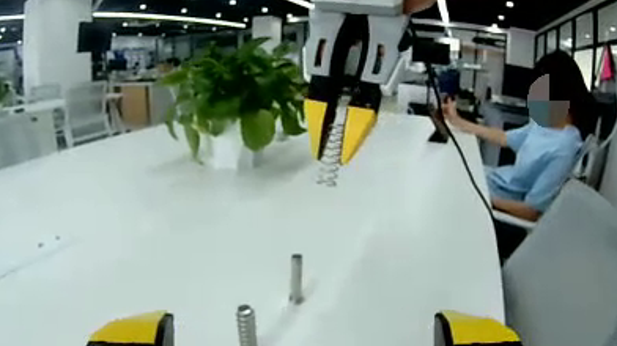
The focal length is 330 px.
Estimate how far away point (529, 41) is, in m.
4.848
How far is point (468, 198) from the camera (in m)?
0.637
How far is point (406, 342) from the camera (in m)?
0.284
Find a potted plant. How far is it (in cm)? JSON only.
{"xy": [232, 93], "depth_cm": 67.2}
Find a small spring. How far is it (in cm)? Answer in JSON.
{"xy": [246, 316], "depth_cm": 25.0}
